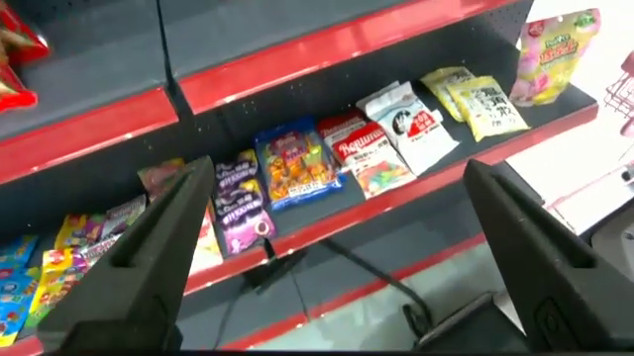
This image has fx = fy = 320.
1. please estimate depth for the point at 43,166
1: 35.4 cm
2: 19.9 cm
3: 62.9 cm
1
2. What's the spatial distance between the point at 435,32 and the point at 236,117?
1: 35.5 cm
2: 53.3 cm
2
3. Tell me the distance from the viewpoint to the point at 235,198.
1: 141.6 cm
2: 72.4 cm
2
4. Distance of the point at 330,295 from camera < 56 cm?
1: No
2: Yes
1
